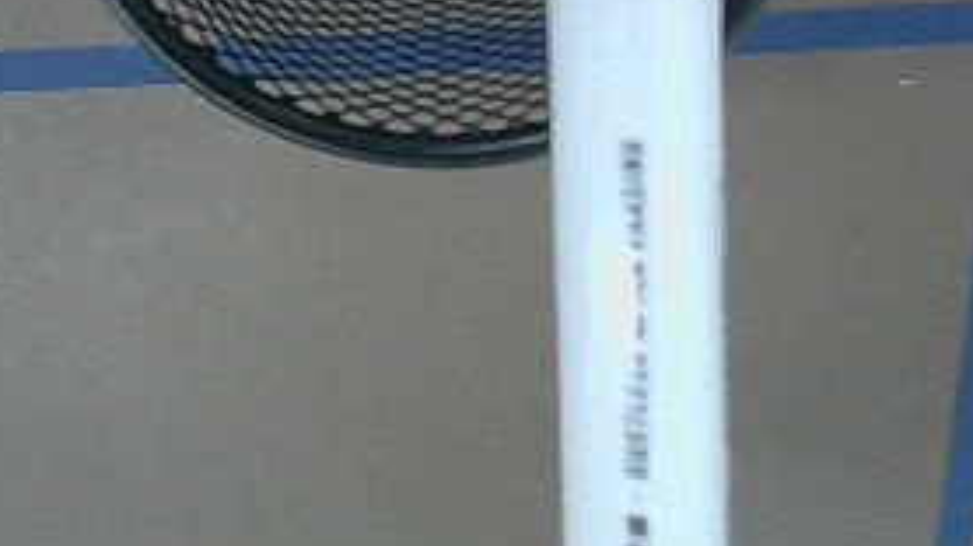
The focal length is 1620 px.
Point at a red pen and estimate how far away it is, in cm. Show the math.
Position in the image: (642, 425)
Opposite edges: (561, 421), (726, 419)
Size in pixels = sqrt((726 - 561)^2 + (421 - 419)^2) = 165 px
Actual size ≈ 1.3 cm
Distance = focal length * actual size / size in pixels = 1620 * 1.3 / 165 = 12.8 cm
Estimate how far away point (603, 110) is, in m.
0.125
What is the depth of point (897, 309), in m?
0.371
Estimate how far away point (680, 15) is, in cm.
12.4
